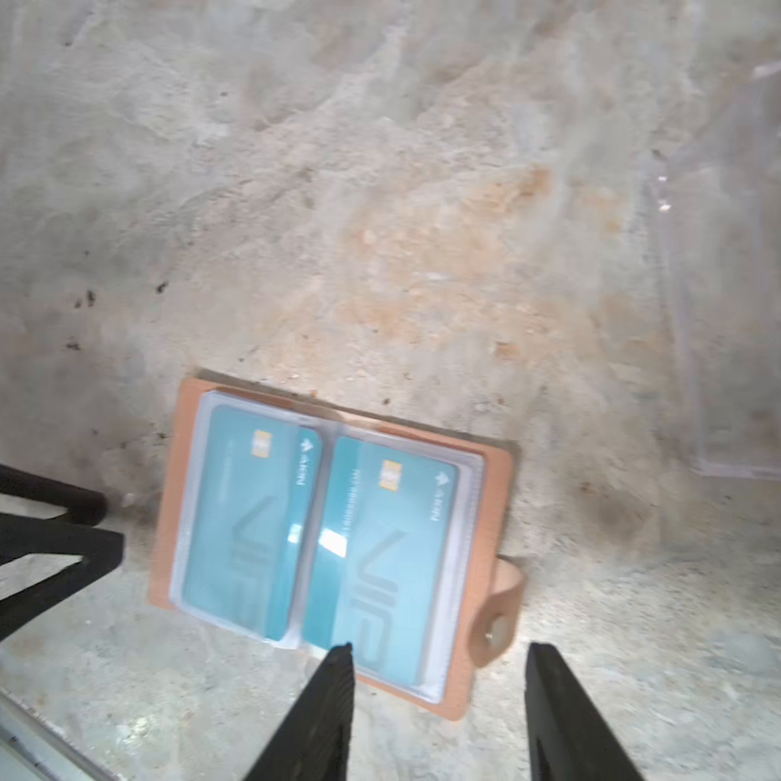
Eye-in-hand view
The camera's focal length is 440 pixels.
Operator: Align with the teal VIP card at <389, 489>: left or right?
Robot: Left
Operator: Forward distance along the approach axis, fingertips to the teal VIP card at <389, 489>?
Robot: Approx. 0.090 m
